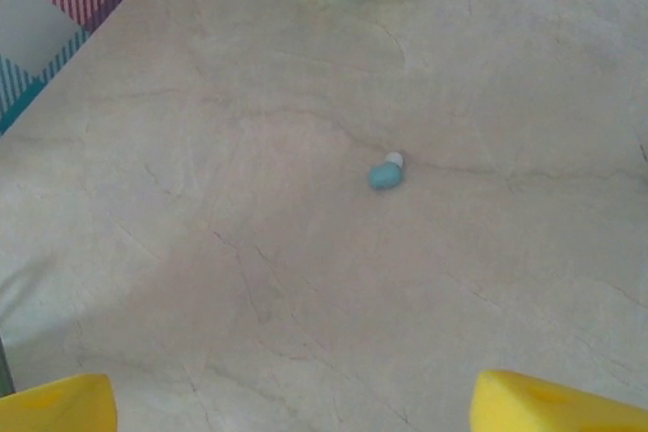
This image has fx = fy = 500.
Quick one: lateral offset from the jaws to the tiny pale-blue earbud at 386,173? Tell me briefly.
6.3 centimeters to the right, roughly.

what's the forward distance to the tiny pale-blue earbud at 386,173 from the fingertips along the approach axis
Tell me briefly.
I'd say 23.4 centimeters.

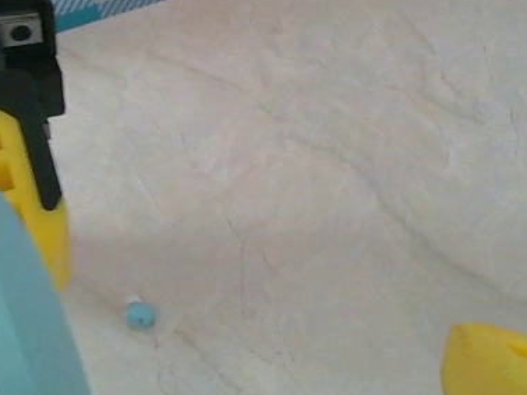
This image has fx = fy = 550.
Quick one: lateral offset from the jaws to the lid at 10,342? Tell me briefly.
3.0 centimeters to the left, roughly.

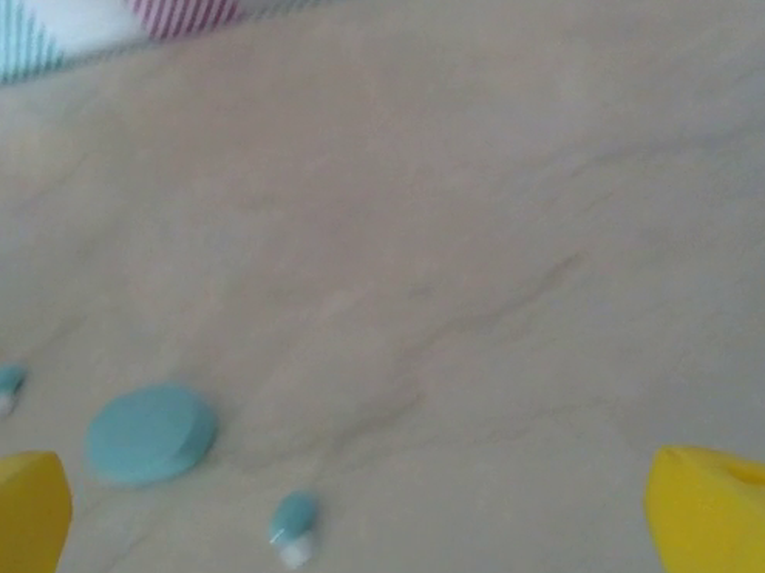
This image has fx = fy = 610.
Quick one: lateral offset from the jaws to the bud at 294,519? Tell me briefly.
2.3 centimeters to the left, roughly.

